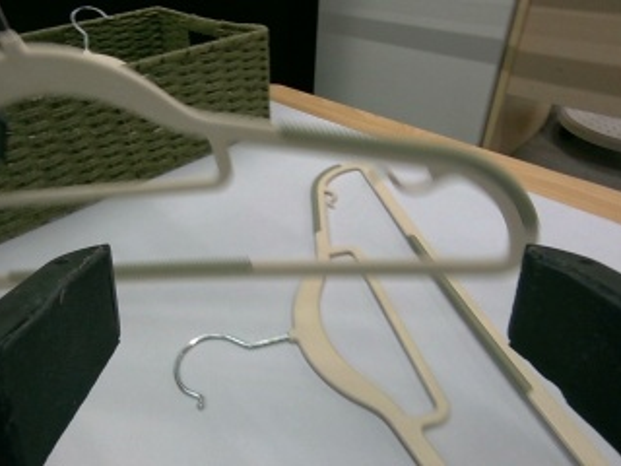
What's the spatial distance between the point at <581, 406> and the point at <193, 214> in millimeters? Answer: about 355 mm
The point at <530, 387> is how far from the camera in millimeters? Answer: about 248 mm
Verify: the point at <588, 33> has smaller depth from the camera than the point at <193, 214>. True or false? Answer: false
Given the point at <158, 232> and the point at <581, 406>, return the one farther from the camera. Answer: the point at <158, 232>
